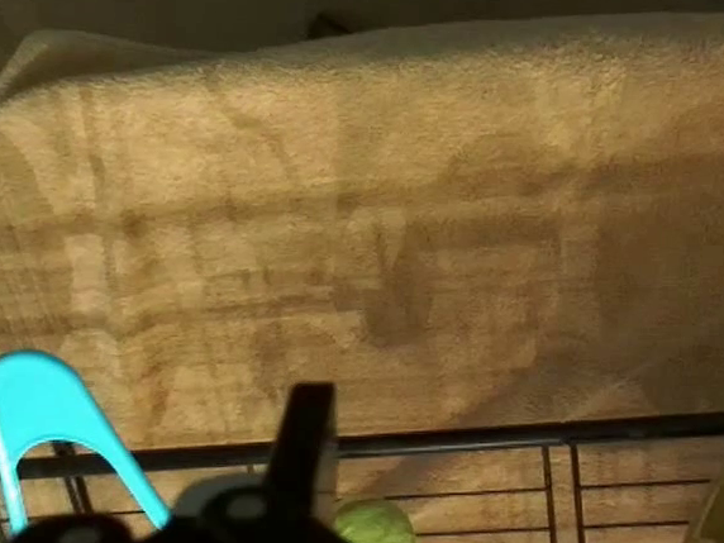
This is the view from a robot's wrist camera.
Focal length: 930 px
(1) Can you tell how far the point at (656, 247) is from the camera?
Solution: 64.2 centimetres.
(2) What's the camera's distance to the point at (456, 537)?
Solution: 75.8 centimetres.
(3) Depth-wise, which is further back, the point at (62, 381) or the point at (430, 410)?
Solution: The point at (430, 410).
